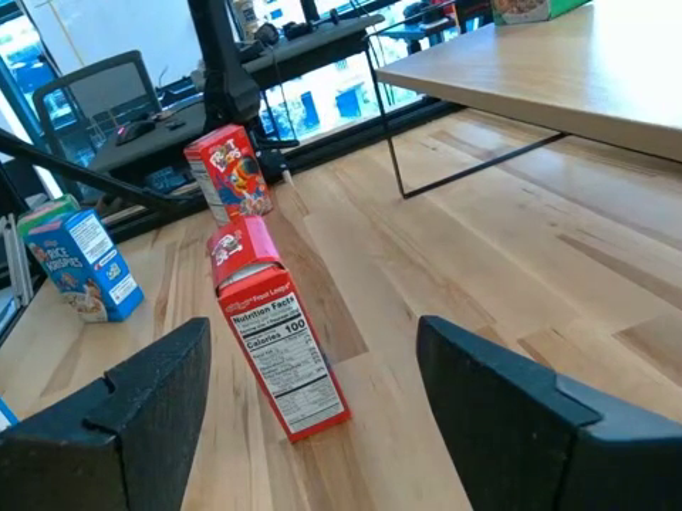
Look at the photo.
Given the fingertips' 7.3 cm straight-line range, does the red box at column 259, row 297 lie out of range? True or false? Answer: true
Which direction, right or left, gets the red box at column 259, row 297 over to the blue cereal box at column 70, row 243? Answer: left
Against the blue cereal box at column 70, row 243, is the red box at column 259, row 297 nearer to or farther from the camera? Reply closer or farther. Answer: closer
